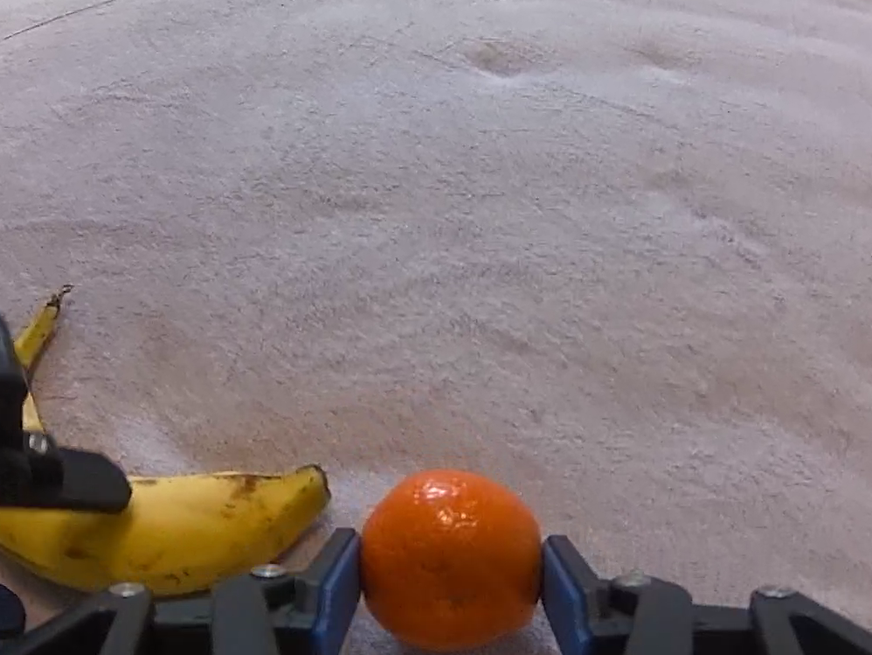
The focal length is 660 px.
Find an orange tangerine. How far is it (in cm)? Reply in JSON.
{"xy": [451, 555], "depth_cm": 12.3}
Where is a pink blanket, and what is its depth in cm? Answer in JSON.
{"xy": [550, 154], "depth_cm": 28.9}
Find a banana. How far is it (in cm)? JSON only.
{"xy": [157, 528], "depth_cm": 16.2}
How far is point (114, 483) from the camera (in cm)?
15.5
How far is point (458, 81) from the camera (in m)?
0.33
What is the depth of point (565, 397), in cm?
21.6
